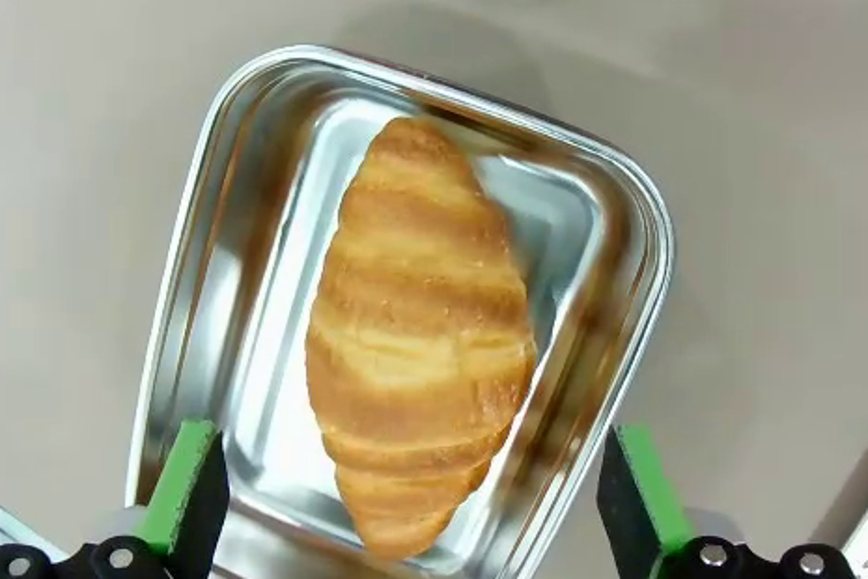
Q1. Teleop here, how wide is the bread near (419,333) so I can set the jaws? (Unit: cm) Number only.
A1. 6.7

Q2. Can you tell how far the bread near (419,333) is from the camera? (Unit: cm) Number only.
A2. 18.3

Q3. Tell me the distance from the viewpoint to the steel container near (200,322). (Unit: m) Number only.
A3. 0.204

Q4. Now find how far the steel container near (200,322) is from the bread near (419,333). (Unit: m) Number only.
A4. 0.072

